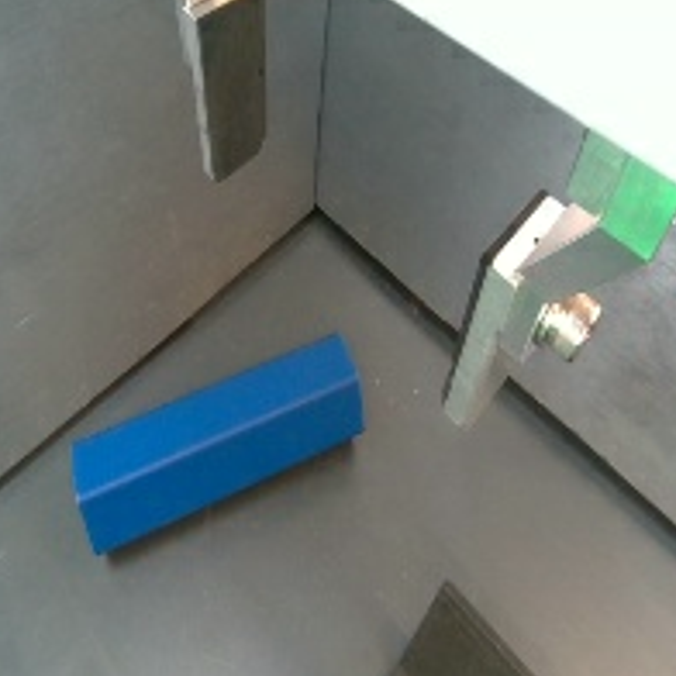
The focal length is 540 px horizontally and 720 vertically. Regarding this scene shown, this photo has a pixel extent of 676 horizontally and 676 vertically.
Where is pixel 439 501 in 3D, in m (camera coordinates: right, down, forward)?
(0.058, 0.070, 0.309)

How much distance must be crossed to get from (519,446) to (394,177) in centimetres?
15.9

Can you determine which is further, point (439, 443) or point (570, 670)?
point (439, 443)

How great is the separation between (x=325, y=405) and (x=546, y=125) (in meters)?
0.190

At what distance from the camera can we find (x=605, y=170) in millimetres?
97

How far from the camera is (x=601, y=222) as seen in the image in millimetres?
98

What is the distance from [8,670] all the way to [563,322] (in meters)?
0.278

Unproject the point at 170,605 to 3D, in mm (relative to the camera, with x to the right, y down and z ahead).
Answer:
(-87, 104, 270)

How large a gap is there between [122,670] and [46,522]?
0.080 metres

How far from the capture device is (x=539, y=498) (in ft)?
1.029

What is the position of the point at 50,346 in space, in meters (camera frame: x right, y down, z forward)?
(-0.168, 0.004, 0.304)

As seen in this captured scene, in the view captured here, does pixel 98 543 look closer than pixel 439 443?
Yes

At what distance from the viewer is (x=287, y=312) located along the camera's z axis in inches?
14.58

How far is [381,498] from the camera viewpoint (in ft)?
1.008

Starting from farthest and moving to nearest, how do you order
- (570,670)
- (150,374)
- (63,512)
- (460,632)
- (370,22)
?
(370,22) > (150,374) > (63,512) > (570,670) > (460,632)

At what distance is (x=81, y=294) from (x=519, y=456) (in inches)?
10.67

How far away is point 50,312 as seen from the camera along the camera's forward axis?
0.998 ft

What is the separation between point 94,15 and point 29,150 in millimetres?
73

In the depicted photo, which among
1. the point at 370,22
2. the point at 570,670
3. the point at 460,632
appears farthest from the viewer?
the point at 370,22

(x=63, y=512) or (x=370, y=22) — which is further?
(x=370, y=22)

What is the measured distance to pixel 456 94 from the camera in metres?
0.366

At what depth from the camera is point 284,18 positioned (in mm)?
391

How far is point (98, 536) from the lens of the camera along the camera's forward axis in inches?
10.05
